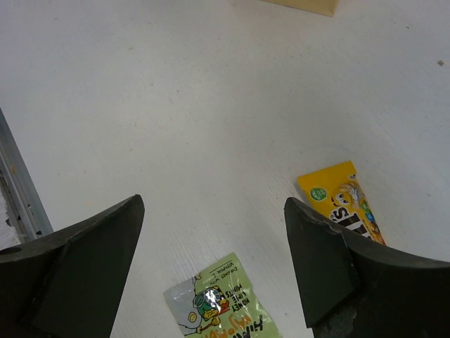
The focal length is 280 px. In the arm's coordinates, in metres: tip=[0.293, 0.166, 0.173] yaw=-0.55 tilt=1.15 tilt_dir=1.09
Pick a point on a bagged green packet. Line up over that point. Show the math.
Bagged green packet: at (216, 304)
Spot straight below the gripper: (240, 225)
Error right in the image ≈ -0.026 m
Error up in the image ≈ -0.080 m
Image right, in the arm's axes = (cos(yaw), sin(yaw)) = (cos(-0.55), sin(-0.55)) = (0.853, -0.523)
Image up, in the arm's axes = (-sin(yaw), cos(yaw)) = (0.523, 0.853)
Move = error right × image right + error up × image up = -0.026 × (0.853, -0.523) + (-0.080) × (0.523, 0.853) = (-0.064, -0.055) m
Goal = tip + move = (0.293, 0.166) + (-0.064, -0.055) = (0.229, 0.111) m
Distance to move = √((-0.064)² + (-0.055)²) = 0.084 m
Lined up already (within 0.02 m)? 0.084 ≥ 0.02, so no
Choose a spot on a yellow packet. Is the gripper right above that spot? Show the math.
Yellow packet: at (332, 188)
Spot straight below the gripper: (240, 225)
Error right in the image ≈ 0.093 m
Error up in the image ≈ 0.034 m
Image right, in the arm's axes = (cos(yaw), sin(yaw)) = (cos(-0.55), sin(-0.55)) = (0.853, -0.523)
Image up, in the arm's axes = (-sin(yaw), cos(yaw)) = (0.523, 0.853)
Move = error right × image right + error up × image up = 0.093 × (0.853, -0.523) + 0.034 × (0.523, 0.853) = (0.097, -0.020) m
Goal = tip + move = (0.293, 0.166) + (0.097, -0.020) = (0.390, 0.146) m
Distance to move = √(0.097² + (-0.020)²) = 0.099 m
Lined up (within 0.02 m)? 0.099 ≥ 0.02, so no
